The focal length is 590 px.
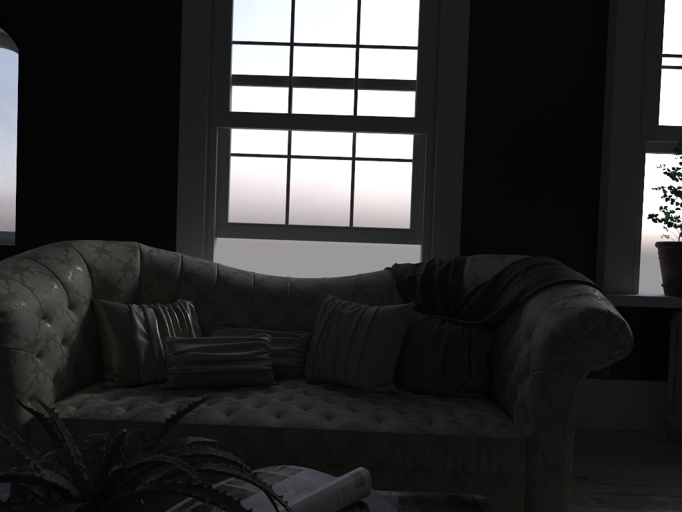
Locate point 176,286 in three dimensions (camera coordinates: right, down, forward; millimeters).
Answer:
(-910, 102, 3261)

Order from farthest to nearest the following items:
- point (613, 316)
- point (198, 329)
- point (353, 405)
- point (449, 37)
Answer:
1. point (449, 37)
2. point (198, 329)
3. point (353, 405)
4. point (613, 316)

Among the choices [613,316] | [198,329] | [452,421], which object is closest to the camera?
[613,316]

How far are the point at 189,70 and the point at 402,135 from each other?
1441 millimetres

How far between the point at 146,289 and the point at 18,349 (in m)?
0.89

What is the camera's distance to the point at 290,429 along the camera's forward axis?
234 cm

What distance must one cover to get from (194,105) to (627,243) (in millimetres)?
2927

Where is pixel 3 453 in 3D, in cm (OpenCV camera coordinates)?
(-134, 74, 235)

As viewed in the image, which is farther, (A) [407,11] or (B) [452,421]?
(A) [407,11]

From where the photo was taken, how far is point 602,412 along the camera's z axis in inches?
155

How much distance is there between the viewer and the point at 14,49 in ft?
13.9

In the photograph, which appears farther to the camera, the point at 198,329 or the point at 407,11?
the point at 407,11

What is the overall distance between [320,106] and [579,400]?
260 cm

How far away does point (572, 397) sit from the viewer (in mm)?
2285

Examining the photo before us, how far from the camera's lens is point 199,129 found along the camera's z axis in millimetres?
3814

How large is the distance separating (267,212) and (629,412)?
275cm

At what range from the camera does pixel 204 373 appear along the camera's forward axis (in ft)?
9.09

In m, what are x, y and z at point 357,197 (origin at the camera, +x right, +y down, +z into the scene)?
(0.11, -0.47, 3.92)

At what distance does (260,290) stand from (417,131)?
4.82 ft

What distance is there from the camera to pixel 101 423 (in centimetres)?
236

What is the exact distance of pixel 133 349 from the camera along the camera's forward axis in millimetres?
2828

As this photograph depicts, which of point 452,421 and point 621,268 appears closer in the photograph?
point 452,421

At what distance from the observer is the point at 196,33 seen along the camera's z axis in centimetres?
379
